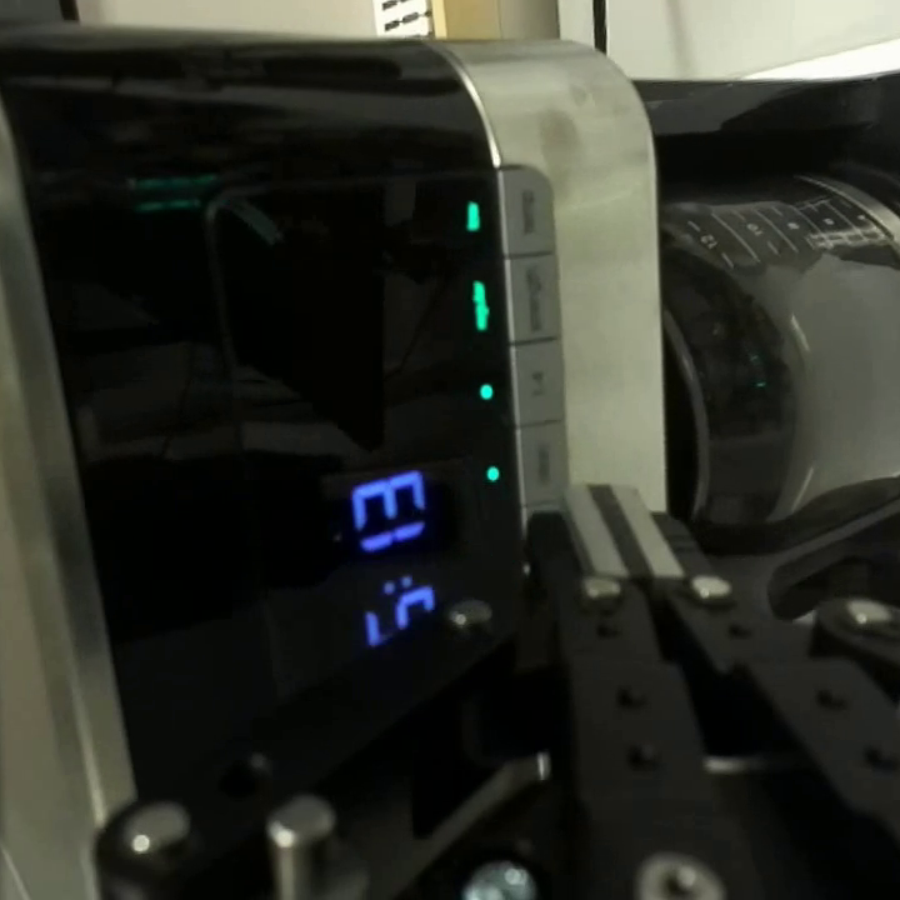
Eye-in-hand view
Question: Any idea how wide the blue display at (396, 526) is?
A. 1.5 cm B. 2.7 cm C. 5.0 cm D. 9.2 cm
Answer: A. 1.5 cm

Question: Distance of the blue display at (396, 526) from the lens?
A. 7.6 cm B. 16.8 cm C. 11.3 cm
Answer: B. 16.8 cm

